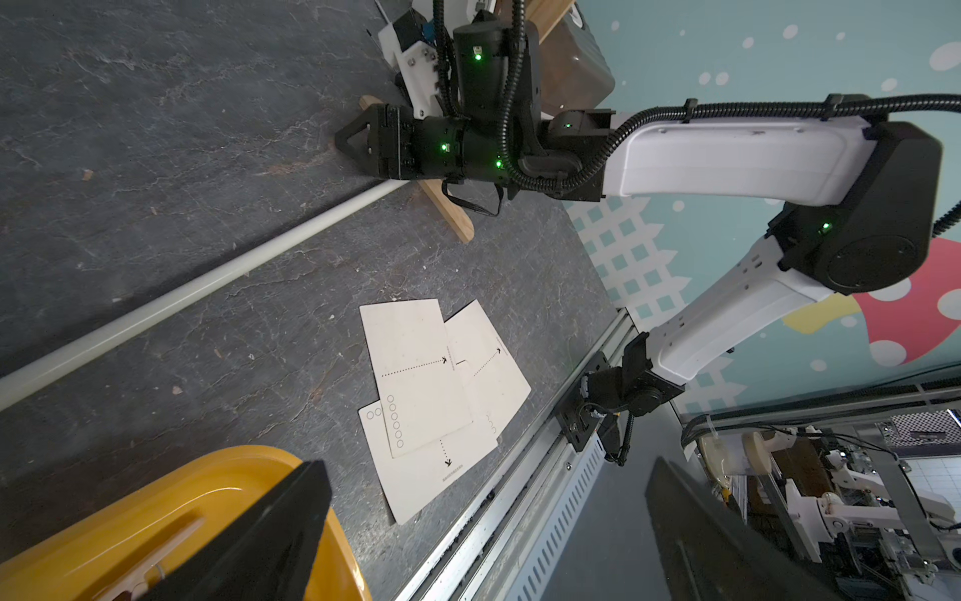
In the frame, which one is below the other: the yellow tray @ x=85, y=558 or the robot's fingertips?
The yellow tray @ x=85, y=558.
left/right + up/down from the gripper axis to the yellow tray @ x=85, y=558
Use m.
Left 0.194 meters; down 0.094 meters.
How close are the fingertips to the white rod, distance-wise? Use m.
0.278 meters.
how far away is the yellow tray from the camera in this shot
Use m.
0.163 meters.
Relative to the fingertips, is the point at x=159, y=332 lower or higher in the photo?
Higher.
